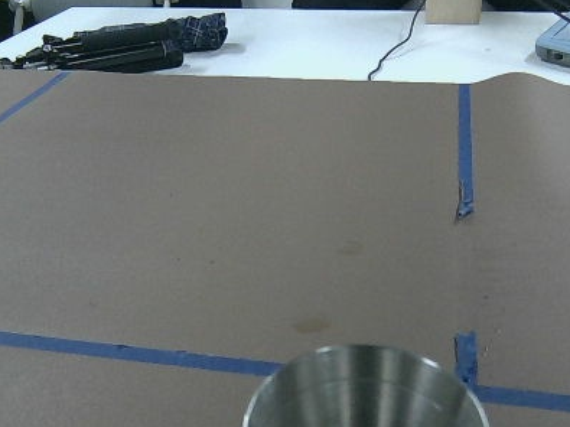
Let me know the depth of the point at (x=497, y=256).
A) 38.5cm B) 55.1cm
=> A
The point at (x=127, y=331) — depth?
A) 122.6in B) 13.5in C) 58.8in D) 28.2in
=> B
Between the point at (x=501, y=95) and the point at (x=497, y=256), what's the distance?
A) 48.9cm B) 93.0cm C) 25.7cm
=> C
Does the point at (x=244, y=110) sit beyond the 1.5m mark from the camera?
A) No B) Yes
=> A
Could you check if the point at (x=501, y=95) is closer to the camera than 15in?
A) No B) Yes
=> A
